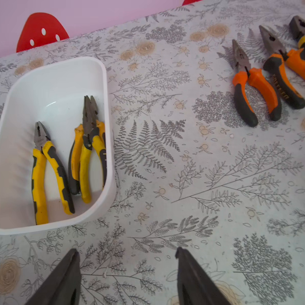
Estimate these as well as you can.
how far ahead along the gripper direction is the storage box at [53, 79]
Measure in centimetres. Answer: 25.6
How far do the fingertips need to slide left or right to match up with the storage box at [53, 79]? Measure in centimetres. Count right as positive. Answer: -13.6
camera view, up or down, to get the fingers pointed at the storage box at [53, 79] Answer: up
